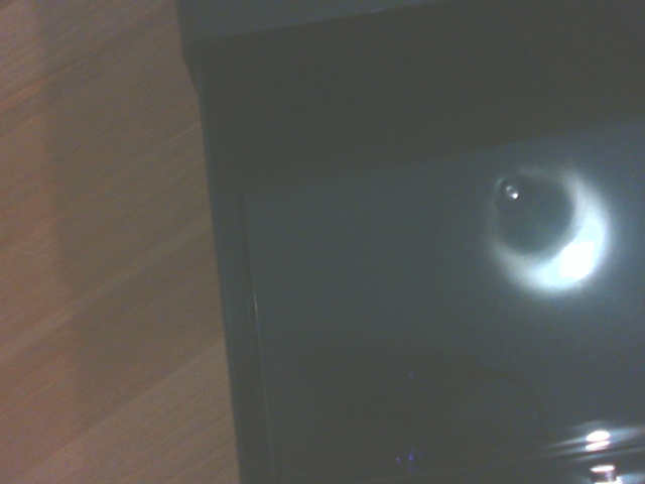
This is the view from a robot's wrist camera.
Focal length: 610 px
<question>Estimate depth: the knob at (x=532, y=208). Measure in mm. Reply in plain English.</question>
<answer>The estimated depth of the knob at (x=532, y=208) from the camera is 279 mm.</answer>
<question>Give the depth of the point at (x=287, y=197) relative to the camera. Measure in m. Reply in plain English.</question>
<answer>Along the camera's viewing axis, the point at (x=287, y=197) is 0.281 m out.</answer>
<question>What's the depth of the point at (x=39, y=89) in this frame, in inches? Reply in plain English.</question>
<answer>The range from the camera to the point at (x=39, y=89) is 11.6 in.</answer>
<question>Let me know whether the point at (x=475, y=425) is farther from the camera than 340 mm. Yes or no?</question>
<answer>No.</answer>
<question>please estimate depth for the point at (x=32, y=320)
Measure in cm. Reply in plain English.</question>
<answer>In this image, the depth of the point at (x=32, y=320) is roughly 27.1 cm.</answer>
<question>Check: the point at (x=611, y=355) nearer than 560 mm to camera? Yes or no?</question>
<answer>Yes.</answer>
